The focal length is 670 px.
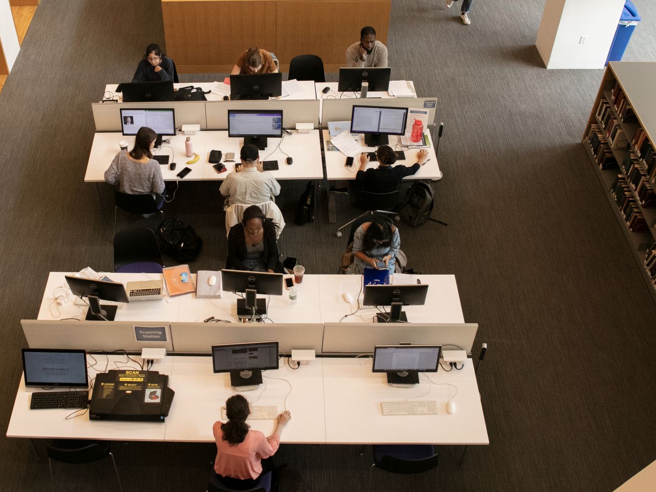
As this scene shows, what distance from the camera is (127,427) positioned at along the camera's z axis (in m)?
4.07

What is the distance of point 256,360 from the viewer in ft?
13.7

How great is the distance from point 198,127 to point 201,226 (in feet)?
2.95

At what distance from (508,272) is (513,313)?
457 millimetres

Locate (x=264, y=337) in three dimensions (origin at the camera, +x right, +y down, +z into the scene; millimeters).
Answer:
(-397, 574, 4272)

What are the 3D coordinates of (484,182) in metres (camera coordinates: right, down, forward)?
(1.56, -0.63, 6.61)

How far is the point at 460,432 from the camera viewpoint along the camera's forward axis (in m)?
4.04

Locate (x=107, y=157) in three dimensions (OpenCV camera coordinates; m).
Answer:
(-1.89, -0.76, 5.95)

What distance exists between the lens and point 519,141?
7.11 meters

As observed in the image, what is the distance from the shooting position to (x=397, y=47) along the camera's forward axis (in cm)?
836

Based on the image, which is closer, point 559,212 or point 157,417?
point 157,417

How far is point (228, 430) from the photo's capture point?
3643 mm

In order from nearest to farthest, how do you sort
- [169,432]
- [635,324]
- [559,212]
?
[169,432]
[635,324]
[559,212]

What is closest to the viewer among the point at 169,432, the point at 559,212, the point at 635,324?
the point at 169,432

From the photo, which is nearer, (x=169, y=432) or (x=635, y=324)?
(x=169, y=432)

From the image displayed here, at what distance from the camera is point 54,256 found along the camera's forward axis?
5853mm

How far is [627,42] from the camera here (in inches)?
316

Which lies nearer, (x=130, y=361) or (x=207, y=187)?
(x=130, y=361)

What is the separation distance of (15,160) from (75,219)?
1143mm

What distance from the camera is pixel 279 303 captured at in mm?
4698

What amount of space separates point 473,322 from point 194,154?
2806 millimetres

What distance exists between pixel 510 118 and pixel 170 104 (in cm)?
369

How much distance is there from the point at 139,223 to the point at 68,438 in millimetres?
2494
